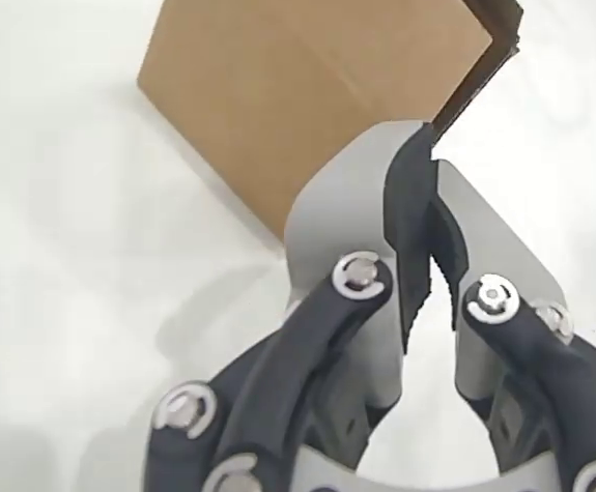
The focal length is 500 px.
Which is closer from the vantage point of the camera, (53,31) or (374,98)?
(374,98)

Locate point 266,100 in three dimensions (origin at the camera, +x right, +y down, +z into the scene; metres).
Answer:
(-0.009, -0.042, 0.146)

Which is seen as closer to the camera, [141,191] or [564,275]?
[141,191]

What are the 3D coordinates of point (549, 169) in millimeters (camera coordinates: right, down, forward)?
(151, -44, 276)

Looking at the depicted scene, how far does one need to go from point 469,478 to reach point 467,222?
13.8 cm

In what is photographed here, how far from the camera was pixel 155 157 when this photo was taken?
0.186m

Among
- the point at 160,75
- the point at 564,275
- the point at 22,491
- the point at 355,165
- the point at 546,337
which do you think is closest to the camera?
the point at 546,337

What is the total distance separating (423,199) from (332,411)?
5.2 centimetres

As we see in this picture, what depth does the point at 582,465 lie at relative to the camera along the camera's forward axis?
0.060 meters

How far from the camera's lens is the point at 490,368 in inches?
3.20

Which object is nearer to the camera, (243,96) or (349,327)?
(349,327)

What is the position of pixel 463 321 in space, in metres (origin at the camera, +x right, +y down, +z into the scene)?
(0.028, 0.013, 0.083)

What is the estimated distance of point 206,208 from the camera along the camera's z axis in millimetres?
188

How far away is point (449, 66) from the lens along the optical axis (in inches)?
4.86

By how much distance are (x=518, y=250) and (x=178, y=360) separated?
0.115 metres

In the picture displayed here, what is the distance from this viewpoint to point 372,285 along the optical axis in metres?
0.088

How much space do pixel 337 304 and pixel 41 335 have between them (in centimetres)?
10.7

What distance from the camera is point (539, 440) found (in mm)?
71

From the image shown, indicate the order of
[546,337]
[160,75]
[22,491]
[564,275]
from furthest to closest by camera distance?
1. [564,275]
2. [160,75]
3. [22,491]
4. [546,337]

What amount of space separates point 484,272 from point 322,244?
3.2 centimetres

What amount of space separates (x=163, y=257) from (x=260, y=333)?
0.041 metres

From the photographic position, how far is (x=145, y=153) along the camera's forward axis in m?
0.185

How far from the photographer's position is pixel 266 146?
0.161 m
